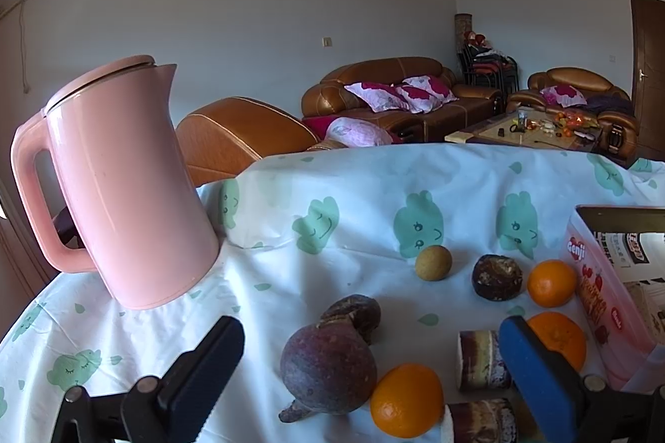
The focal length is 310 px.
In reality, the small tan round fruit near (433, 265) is 2.8 centimetres wide.
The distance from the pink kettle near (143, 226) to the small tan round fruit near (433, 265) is 24.2 centimetres.
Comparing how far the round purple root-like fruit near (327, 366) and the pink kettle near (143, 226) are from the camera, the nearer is the round purple root-like fruit.
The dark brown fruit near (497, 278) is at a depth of 19.9 centimetres.
